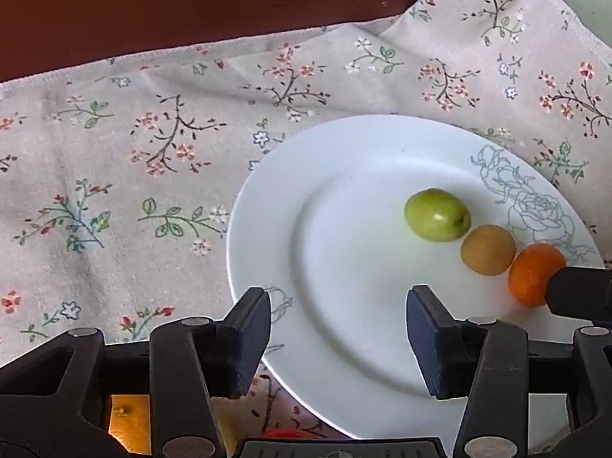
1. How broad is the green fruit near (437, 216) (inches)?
Maybe 1.3 in.
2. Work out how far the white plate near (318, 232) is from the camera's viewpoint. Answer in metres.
Its depth is about 0.258 m.
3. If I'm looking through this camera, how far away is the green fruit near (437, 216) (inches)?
Looks like 10.3 in.
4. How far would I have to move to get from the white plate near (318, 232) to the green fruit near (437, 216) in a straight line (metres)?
It's about 0.062 m.
